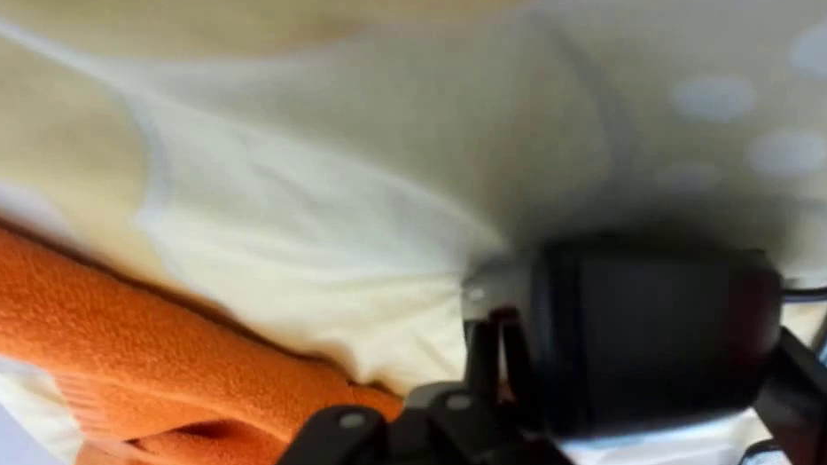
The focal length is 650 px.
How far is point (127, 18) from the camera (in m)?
0.098
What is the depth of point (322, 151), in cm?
13.0
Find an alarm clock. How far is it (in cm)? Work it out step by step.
Location: (661, 331)
Edges: (526, 344), (779, 317)
Apparent size = √((779 − 526)² + (344 − 317)²) = 254 px
Actual size ≈ 5.6 cm
Depth = focal length × actual size ÷ apparent size = 650 × 5.6 ÷ 254 = 14.3 cm
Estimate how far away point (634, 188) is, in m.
0.133
